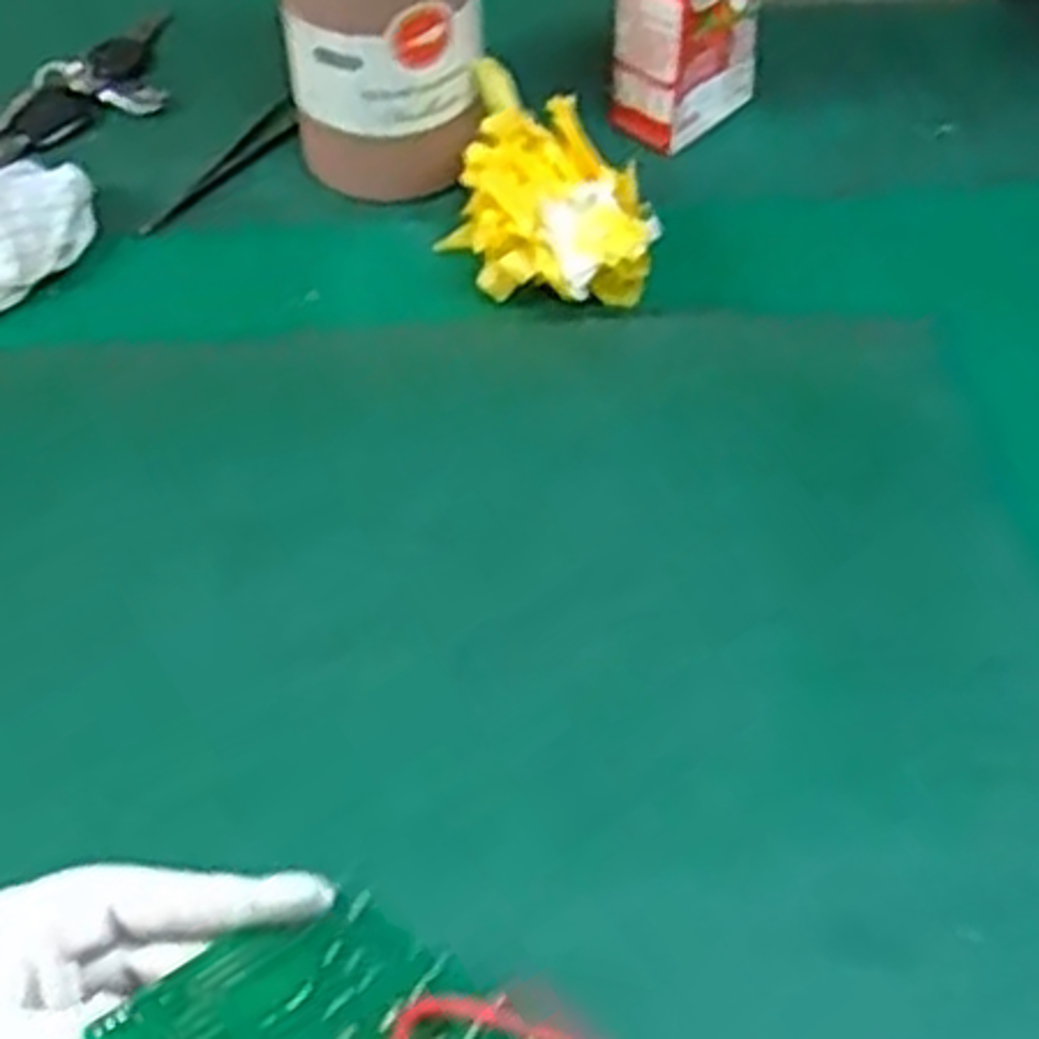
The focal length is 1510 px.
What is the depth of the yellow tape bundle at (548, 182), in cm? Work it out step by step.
Edge pixels: (496, 60), (496, 303)
Real size ≈ 10.9 cm
Size in the image = 303 - 60 = 243 px
Distance = focal length × real size / size in the image = 1510 × 10.9 / 243 = 67.7 cm
